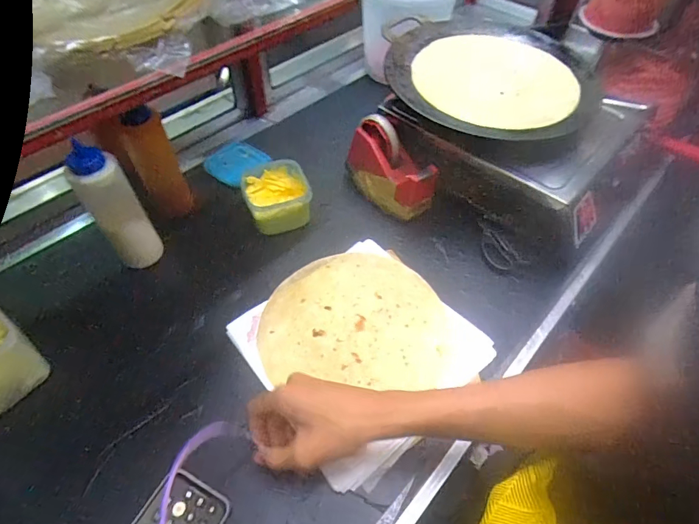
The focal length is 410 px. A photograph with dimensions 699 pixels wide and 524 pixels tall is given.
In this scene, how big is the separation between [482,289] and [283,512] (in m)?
0.38

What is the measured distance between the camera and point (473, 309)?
0.57 meters

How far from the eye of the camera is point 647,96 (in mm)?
789

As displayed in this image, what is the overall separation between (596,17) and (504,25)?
0.61 m

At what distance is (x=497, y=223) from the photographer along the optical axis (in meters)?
0.62

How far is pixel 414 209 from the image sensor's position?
0.65 meters

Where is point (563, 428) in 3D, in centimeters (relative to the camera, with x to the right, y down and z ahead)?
(19.4, 15.0, 37.2)

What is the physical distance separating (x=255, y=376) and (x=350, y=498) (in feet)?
0.58

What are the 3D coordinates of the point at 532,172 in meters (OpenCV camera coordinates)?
(0.261, -0.127, 0.587)

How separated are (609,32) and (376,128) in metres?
0.47

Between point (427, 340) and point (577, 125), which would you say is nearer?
point (427, 340)

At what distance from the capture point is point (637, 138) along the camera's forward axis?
64.3cm

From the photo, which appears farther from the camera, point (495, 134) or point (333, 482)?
point (495, 134)

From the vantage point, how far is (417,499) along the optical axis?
1.433 ft

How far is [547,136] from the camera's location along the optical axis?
1.850 ft

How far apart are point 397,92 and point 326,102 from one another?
1.051 ft

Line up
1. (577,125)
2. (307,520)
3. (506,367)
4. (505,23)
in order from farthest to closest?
(505,23)
(577,125)
(506,367)
(307,520)

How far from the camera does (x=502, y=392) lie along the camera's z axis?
39.7 cm

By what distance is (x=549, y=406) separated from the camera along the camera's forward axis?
1.244ft

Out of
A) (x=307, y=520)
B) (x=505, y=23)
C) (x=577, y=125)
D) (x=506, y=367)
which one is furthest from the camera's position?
(x=505, y=23)

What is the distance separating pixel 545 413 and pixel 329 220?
0.41m

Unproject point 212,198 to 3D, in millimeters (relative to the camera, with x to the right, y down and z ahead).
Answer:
(-228, -105, 684)

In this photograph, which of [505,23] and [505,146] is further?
[505,23]
